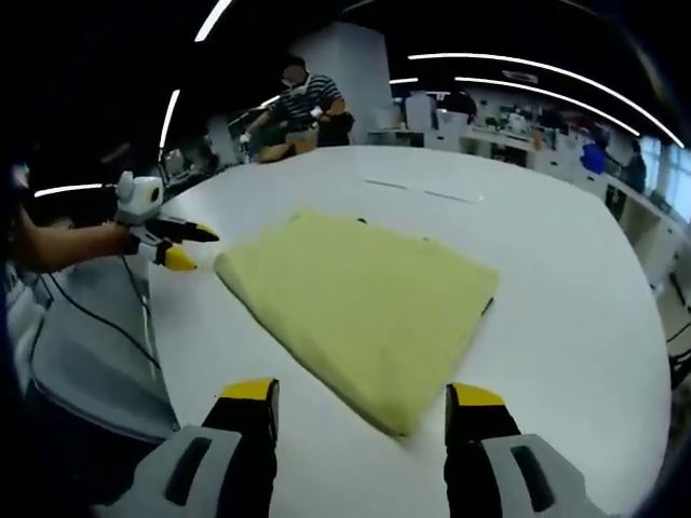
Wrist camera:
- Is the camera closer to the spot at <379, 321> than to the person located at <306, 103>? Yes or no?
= Yes.
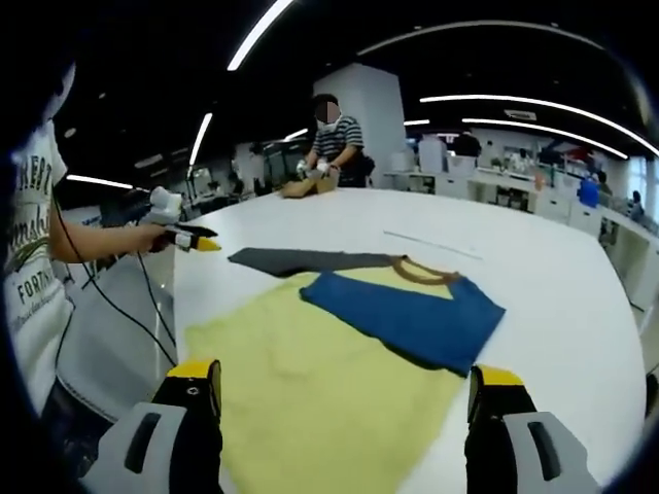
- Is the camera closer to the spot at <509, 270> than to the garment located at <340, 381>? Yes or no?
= No.
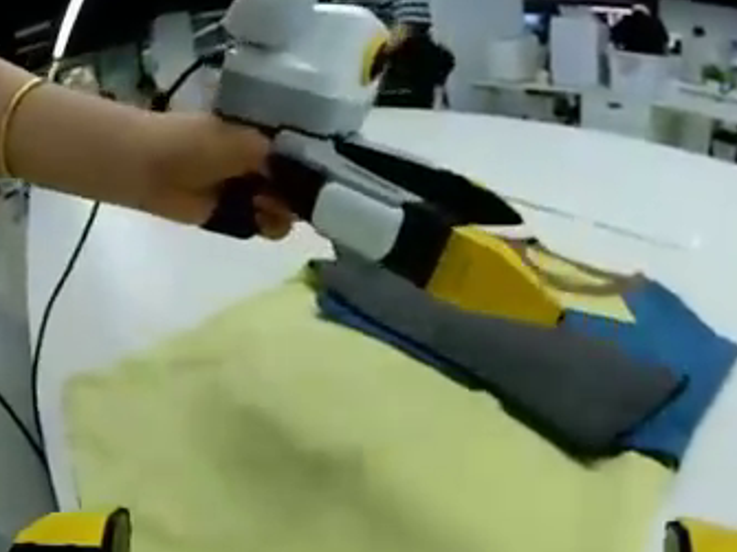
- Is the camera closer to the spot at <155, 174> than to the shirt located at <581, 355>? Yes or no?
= Yes.
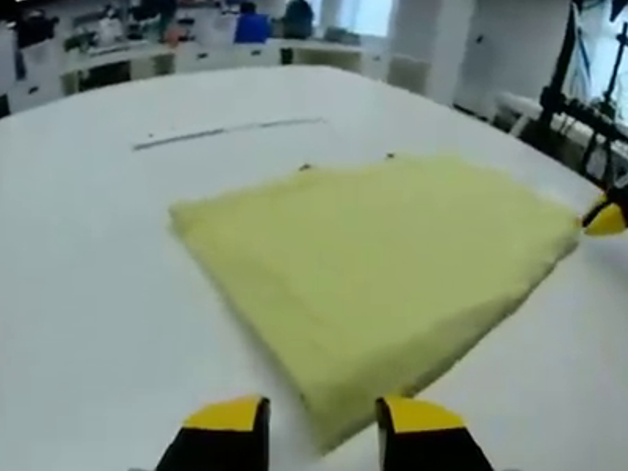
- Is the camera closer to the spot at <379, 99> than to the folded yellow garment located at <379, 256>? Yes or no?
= No.
